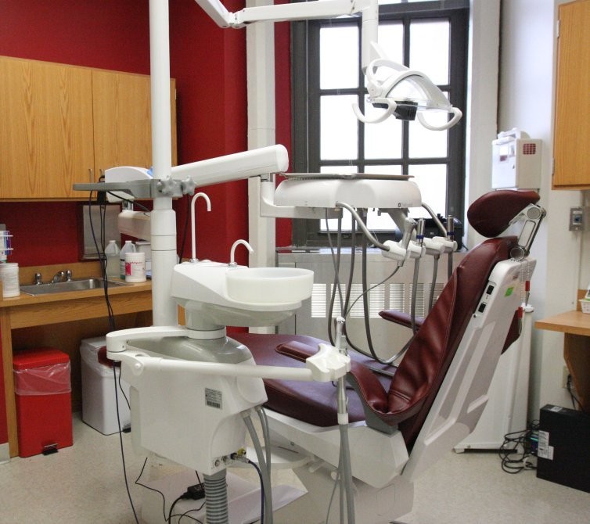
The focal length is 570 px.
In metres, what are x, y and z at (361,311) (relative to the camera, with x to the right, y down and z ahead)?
(0.39, 0.29, 3.33)

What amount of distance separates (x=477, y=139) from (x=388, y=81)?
1807 mm

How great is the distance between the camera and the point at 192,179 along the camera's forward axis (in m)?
1.61

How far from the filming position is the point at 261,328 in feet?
11.6

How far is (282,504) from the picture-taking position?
2.14m

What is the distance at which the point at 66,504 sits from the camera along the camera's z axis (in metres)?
2.43

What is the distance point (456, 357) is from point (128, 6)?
3.19m

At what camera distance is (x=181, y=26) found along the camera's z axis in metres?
3.68

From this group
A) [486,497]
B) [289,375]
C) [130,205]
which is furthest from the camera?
[130,205]

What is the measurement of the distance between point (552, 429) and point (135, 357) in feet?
6.57

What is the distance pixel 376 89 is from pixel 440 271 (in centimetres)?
178

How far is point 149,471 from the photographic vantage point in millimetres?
2705

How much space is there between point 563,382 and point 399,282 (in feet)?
3.20

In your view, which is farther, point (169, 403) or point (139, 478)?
point (139, 478)

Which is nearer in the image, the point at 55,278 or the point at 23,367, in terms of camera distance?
the point at 23,367

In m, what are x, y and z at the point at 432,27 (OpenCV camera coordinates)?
(0.84, -1.44, 3.53)

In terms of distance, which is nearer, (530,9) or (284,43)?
(530,9)

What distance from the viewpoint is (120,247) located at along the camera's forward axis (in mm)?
3721

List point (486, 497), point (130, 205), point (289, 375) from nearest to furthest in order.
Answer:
point (289, 375) < point (486, 497) < point (130, 205)

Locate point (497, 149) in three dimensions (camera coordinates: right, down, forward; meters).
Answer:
(1.07, -0.60, 3.05)

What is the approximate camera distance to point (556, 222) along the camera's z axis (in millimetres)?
2811

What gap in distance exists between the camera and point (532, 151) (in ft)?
9.28

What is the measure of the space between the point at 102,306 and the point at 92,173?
2.51 feet
